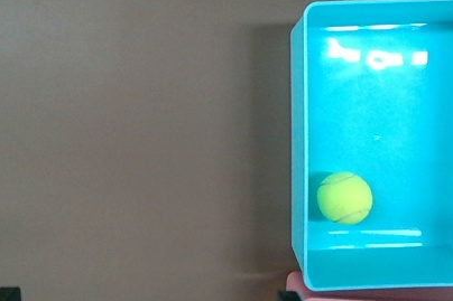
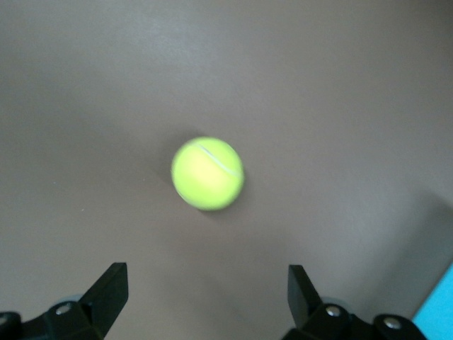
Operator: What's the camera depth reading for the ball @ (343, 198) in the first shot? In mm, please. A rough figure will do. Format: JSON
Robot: {"value_mm": 528}
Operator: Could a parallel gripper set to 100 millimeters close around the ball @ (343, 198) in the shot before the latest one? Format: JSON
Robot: {"value": true}
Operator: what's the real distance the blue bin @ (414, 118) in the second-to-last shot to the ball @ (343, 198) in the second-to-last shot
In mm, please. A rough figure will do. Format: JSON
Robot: {"value_mm": 147}
